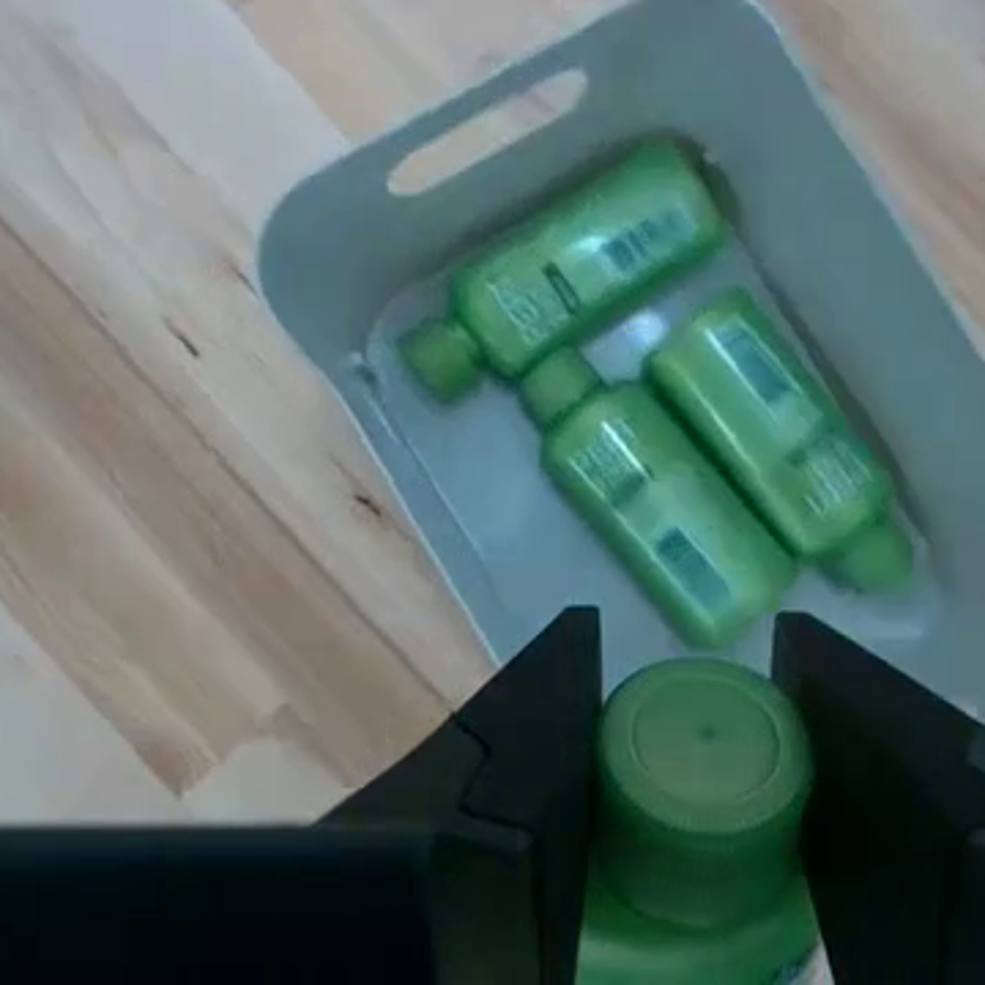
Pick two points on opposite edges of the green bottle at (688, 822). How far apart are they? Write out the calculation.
True size ≈ 1.9 cm
Edges: (597, 822), (800, 822)
Apparent size = 800 - 597 = 203 px
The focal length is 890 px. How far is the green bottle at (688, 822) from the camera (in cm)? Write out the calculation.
Distance = focal length × true size / apparent size = 890 × 1.9 / 203 = 8.3 cm
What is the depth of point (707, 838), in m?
0.08
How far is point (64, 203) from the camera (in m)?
0.28
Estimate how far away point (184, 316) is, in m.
0.28
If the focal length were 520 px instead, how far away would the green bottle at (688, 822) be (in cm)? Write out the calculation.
Distance = focal length × true size / apparent size = 520 × 1.9 / 203 = 4.9 cm
